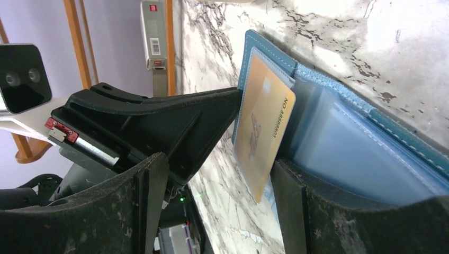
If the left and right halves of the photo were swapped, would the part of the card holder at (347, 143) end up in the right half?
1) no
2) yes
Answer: 1) no
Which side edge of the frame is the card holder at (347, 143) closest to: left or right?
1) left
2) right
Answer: 2) right
